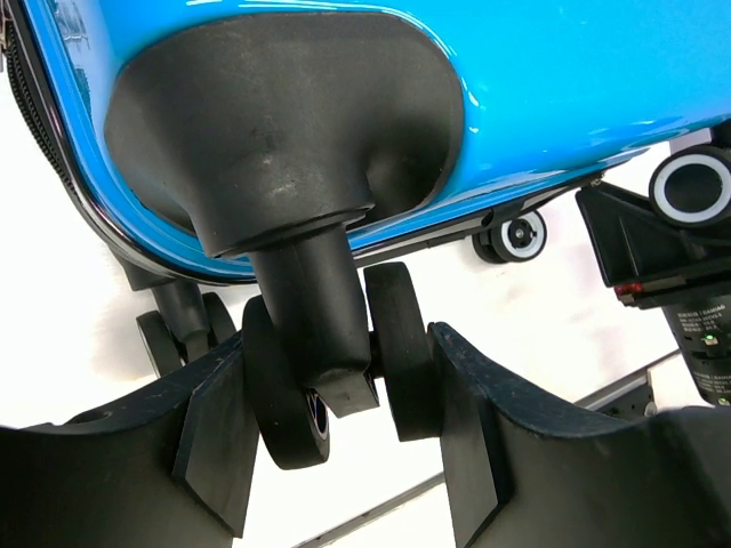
1. Please tell me the depth of the black twin wheel at pixel <286, 401> as seen from the camera. Report lengths in inches. Leave out the unit. Answer null if you can't see it.
4.2
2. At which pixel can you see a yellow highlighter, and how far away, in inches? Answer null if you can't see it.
null
3. Report the depth value at pixel <262, 257>. Report lengths in inches. Leave out the unit.
3.8
